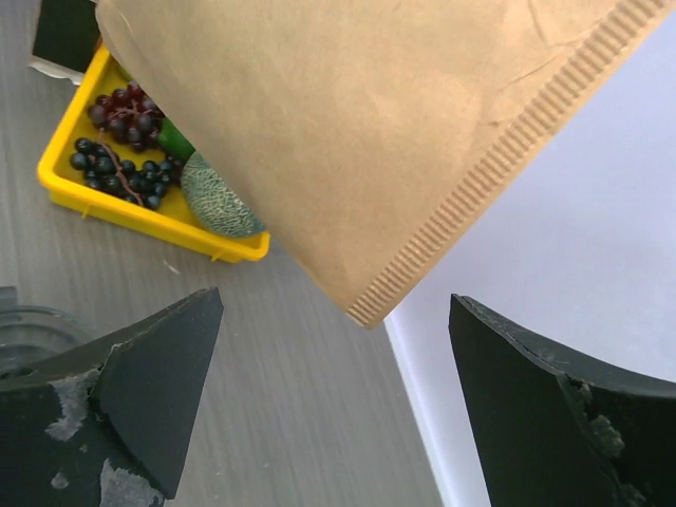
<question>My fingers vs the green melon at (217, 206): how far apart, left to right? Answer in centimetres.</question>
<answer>12.5cm left</answer>
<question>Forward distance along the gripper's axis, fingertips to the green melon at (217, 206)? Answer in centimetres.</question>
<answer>Approximately 22.9cm</answer>
